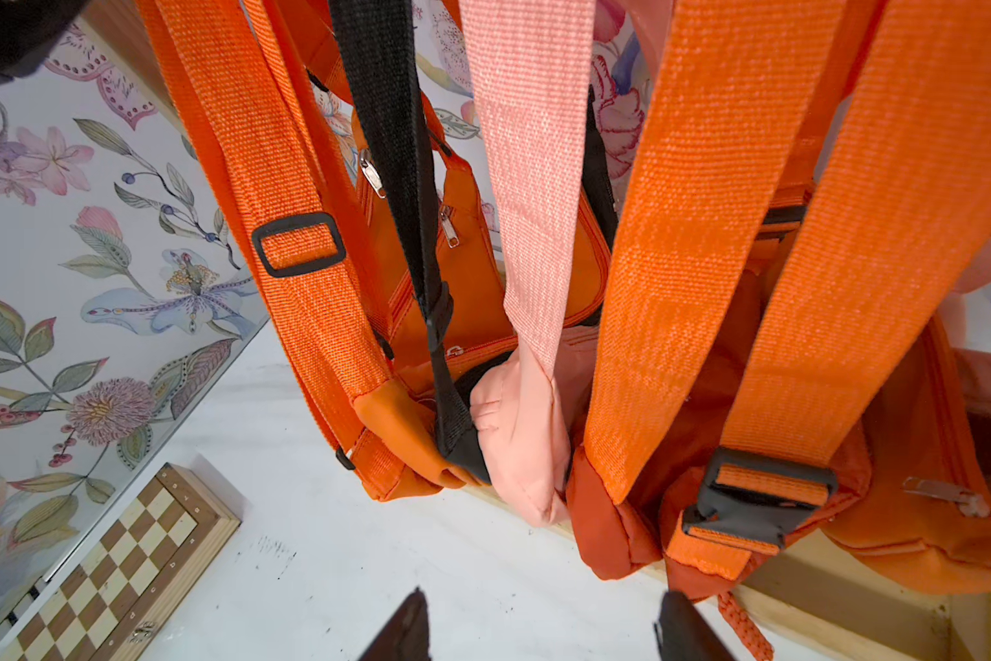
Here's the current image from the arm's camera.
To line the gripper up with the orange strap near (x=735, y=85), it should move 4.0 centimetres right and 9.8 centimetres up.
Measured sideways from the fingers, the position of the ribbed black strap near (x=373, y=33) is 5.3 centimetres left.
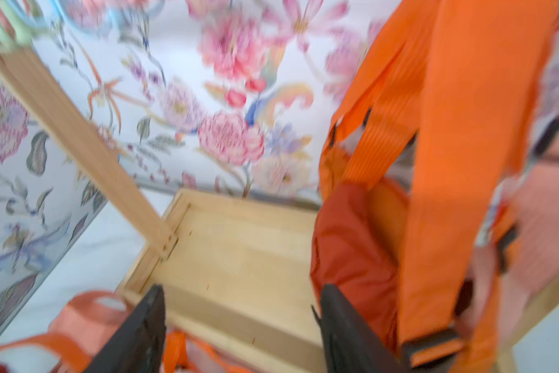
To line the gripper up with the orange woven strap near (x=501, y=0), it should move 10.3 centimetres right and 8.8 centimetres up.
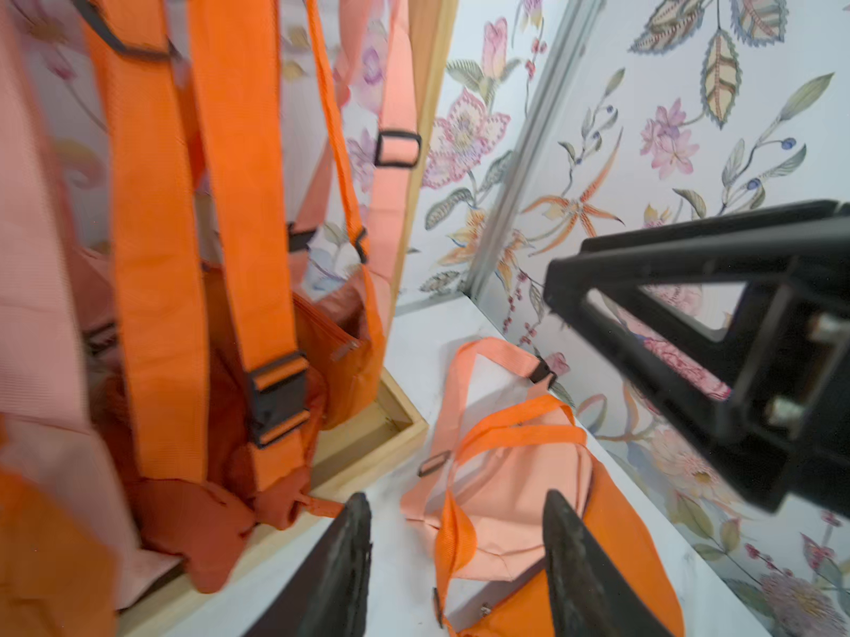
To line the gripper up with the orange strap near (x=157, y=266), it should move 14.8 centimetres left and 2.7 centimetres up.
